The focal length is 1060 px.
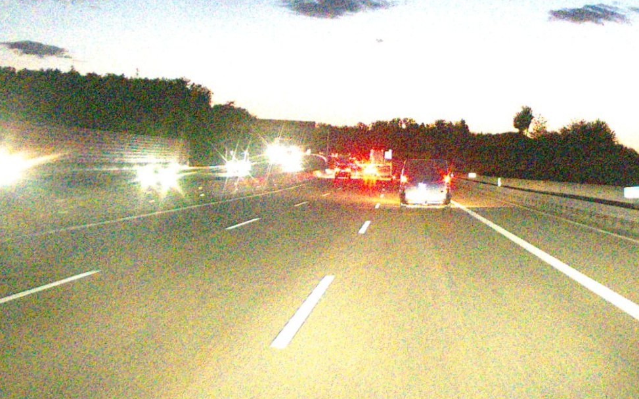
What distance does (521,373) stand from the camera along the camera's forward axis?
8.21 metres

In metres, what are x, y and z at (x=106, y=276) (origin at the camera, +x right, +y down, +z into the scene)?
(-2.97, 1.04, 15.43)

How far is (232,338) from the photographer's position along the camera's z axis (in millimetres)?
9941

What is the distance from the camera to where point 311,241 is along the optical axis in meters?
23.7

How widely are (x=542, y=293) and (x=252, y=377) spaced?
21.6 feet

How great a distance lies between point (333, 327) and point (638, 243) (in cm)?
1446

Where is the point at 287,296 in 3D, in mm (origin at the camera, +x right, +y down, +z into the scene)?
(-378, 1139, 13141)

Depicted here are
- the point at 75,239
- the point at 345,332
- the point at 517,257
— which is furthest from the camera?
the point at 75,239

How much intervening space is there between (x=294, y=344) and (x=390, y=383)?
1822 millimetres

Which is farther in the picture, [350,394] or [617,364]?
[617,364]

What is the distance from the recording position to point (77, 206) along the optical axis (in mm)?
31691

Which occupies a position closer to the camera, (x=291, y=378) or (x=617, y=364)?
(x=291, y=378)

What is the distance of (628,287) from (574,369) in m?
6.59

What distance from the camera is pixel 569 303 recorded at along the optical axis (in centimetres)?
1264

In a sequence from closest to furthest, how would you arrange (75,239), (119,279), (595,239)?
(119,279) < (75,239) < (595,239)

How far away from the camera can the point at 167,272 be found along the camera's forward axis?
16.2 meters

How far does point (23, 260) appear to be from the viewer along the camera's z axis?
58.7ft

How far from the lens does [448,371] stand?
834 centimetres

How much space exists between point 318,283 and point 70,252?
259 inches

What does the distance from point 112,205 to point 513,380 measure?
1126 inches

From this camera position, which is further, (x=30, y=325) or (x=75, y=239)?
(x=75, y=239)

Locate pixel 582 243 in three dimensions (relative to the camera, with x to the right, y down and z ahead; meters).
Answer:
(5.96, 0.96, 23.63)

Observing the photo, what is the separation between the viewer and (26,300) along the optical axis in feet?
41.2
